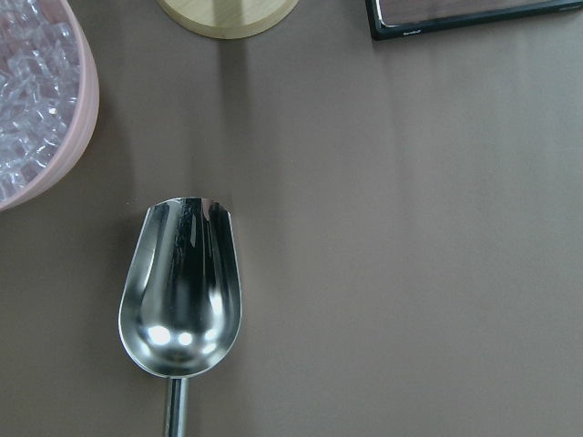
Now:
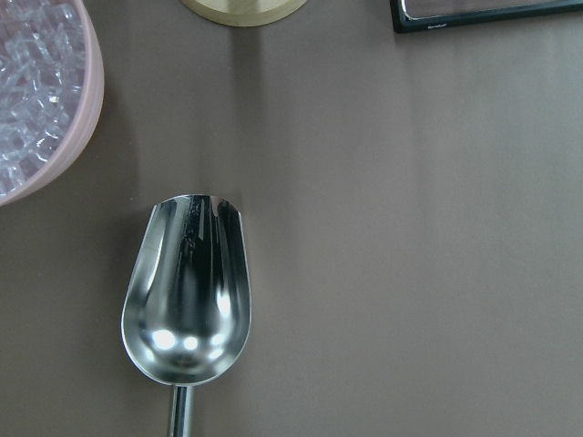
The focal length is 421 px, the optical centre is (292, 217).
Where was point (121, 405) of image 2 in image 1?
[121, 402]
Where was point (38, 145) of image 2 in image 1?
[38, 152]
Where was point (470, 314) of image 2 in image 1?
[455, 306]
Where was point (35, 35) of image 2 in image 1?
[35, 52]
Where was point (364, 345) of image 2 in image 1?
[354, 339]
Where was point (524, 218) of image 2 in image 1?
[504, 212]
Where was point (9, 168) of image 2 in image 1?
[11, 175]
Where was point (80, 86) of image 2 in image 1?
[76, 96]
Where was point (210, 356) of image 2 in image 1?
[204, 351]
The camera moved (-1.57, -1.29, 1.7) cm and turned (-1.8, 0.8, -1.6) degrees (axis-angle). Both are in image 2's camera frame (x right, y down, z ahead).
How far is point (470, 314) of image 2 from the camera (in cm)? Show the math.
In image 1: (455, 306)
Lens distortion: small
Corrected for the turn = (455, 306) rotated by (1.8, -0.8, 1.6) degrees = (445, 296)
Parallax in x = 445 - 470 = -25 px
Pixels from centre = 445 - 292 = 153 px
Depth = (focal length × move right - pixels from centre × move ahead) / parallax = (421 × (-1.57) - 153 × 1.7) / (-25) = (-660.97 - 260.1) / (-25) = -921.07 / (-25) = 36.8 cm
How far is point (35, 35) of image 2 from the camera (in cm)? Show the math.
In image 1: (35, 52)
Lens distortion: small
Corrected for the turn = (35, 52) rotated by (1.8, -0.8, 1.6) degrees = (28, 28)
Parallax in x = 28 - 35 = -7 px, too small to triangulate
Estimated depth ≈ 31.2 cm
